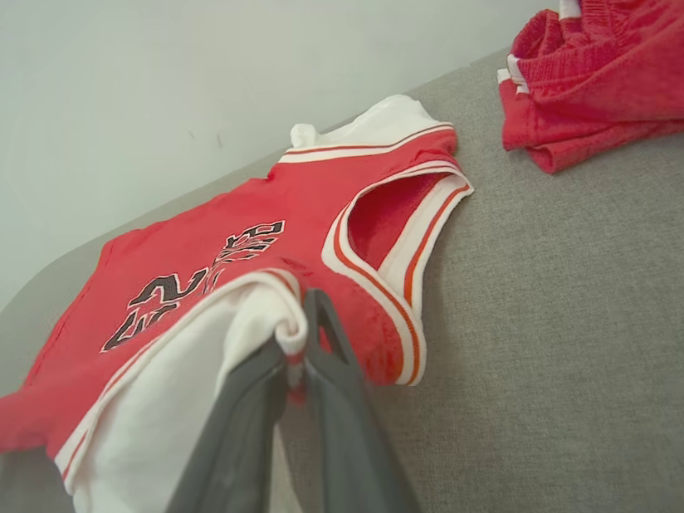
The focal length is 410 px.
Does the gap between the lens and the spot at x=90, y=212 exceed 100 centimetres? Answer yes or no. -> No.
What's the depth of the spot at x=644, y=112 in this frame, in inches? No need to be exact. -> About 8 inches.
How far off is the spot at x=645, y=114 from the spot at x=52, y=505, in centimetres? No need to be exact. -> About 42 centimetres.
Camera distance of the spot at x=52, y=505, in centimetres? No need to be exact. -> About 25 centimetres.
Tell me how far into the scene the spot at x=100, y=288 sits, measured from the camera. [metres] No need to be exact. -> About 0.40 metres.
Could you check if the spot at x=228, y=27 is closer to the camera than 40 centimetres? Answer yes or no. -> No.
